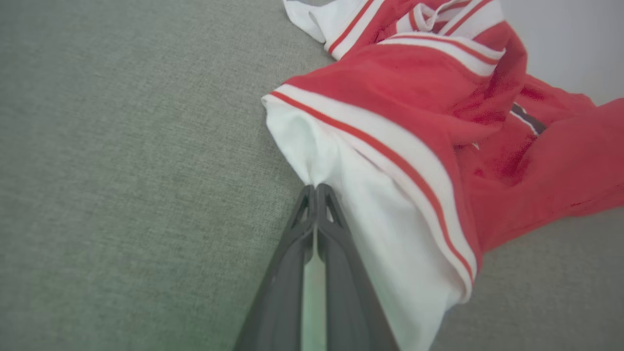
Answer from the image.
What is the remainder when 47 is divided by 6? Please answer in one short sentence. The remainder is 5.
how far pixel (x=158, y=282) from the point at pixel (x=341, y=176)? 9.1 cm.
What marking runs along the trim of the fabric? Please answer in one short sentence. A thin red stripe runs along the white trim.
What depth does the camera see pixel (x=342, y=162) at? 10.9 cm.
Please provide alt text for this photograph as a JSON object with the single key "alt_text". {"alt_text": "A dark two-fingered gripper beside a crumpled red and white piece of fabric on a grey-green surface."}
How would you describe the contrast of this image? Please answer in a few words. Rather low, with a hazy appearance.
